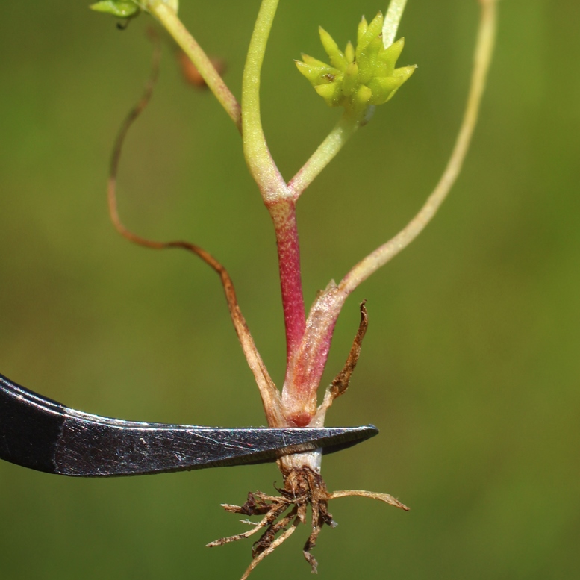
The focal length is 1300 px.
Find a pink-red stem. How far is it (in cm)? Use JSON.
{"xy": [288, 269], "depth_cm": 6.4}
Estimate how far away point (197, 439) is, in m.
0.063
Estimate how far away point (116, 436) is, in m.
0.063
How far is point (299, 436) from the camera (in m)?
0.063
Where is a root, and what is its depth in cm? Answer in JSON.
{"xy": [292, 516], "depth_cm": 6.6}
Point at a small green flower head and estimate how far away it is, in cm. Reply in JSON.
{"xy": [357, 70], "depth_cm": 6.2}
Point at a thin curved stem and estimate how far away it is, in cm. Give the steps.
Position in the image: (411, 230)
Edges: (283, 396), (493, 4)
Apparent size = √((493 - 283)² + (396 - 4)²) = 445 px
Actual size ≈ 2.3 cm
Distance = focal length × actual size / apparent size = 1300 × 2.3 / 445 = 6.7 cm
